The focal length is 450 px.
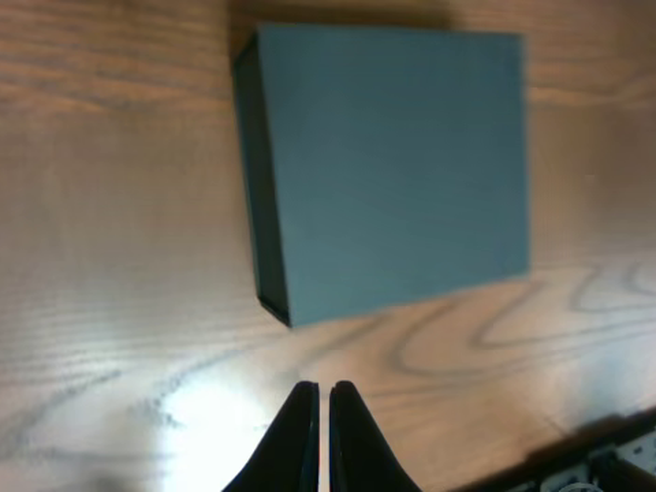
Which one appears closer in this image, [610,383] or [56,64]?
[56,64]

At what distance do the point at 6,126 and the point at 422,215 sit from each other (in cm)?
27.4

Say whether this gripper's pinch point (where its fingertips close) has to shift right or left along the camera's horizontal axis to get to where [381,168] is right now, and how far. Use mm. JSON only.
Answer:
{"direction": "right", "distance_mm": 37}

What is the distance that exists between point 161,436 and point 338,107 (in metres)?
0.27

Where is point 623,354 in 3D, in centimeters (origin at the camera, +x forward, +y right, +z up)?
(54.2, 36.2, -13.3)

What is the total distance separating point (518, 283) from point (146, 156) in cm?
37.1

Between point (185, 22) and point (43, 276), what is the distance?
0.651 ft

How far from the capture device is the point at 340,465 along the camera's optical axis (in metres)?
0.06

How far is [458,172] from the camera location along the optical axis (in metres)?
0.31

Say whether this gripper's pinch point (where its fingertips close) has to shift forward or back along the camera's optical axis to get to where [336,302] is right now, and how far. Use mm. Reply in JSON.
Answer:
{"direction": "forward", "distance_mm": 191}

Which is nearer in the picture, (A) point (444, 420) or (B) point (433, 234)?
(B) point (433, 234)

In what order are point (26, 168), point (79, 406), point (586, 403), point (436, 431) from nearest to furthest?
point (26, 168)
point (79, 406)
point (436, 431)
point (586, 403)

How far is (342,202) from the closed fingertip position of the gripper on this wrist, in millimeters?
195

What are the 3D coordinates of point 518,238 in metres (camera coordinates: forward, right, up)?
(0.344, 0.147, 0.006)

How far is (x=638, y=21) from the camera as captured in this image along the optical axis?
1.616 feet

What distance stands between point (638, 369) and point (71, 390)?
2.055ft

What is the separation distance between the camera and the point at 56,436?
0.30 metres

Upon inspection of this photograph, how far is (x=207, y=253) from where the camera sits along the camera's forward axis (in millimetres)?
330

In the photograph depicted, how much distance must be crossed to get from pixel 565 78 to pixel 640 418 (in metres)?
0.44

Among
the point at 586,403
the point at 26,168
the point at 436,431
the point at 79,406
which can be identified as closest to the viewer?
the point at 26,168

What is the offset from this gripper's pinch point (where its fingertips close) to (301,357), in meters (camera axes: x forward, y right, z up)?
(0.274, -0.020, -0.059)

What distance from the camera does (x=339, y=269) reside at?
284 millimetres

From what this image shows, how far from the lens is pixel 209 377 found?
0.34 metres

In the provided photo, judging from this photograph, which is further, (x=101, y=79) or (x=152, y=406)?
(x=152, y=406)

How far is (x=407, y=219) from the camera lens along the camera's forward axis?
0.986ft

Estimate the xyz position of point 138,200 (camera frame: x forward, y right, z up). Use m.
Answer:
(0.307, -0.132, 0.032)

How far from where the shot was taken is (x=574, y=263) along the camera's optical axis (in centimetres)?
49.0
